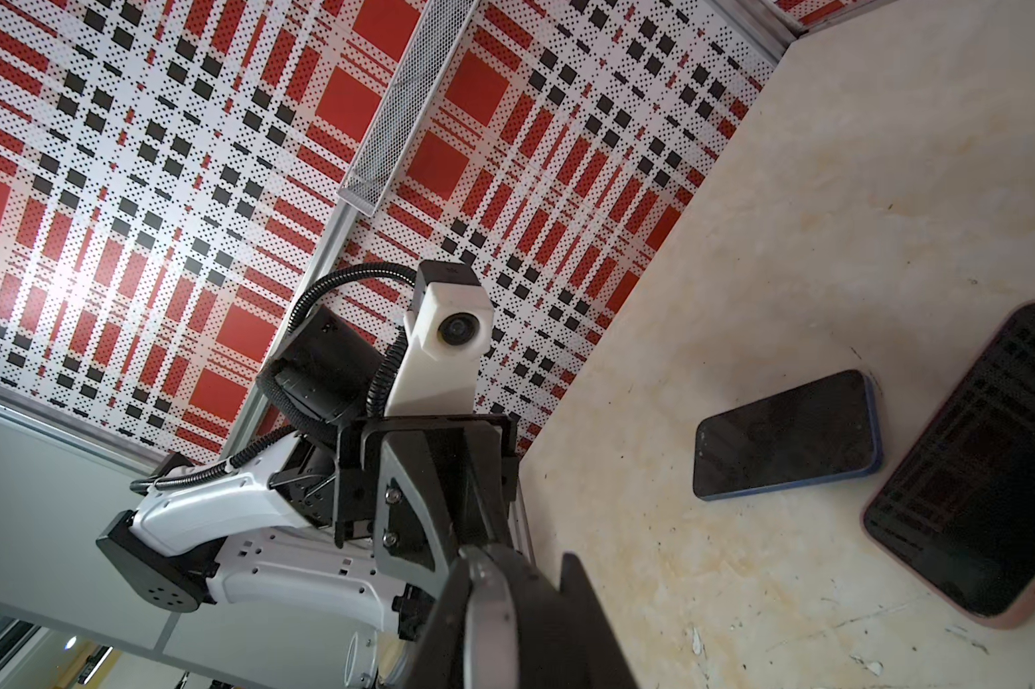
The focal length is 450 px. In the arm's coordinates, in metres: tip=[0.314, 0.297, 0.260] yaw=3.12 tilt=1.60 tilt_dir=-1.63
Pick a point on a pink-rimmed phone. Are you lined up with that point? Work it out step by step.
Pink-rimmed phone: pixel (1016, 473)
Going straight down, the gripper lands: below the image
Gap right in the image: about 0.091 m
Gap up in the image: about 0.103 m
Image right, in the arm's axes = (cos(yaw), sin(yaw)) = (cos(3.12), sin(3.12)) = (-1.000, 0.022)
Image up, in the arm's axes = (-sin(yaw), cos(yaw)) = (-0.022, -1.000)
Move = gap right * image right + gap up * image up = 0.091 * (-1.000, 0.022) + 0.103 * (-0.022, -1.000) = (-0.093, -0.101) m
Goal = tip + move = (0.314, 0.297) + (-0.093, -0.101) = (0.221, 0.196) m
Length of the move = sqrt((-0.093)^2 + (-0.101)^2) = 0.137 m
Lined up (within 0.02 m)? 0.137 >= 0.02, so no
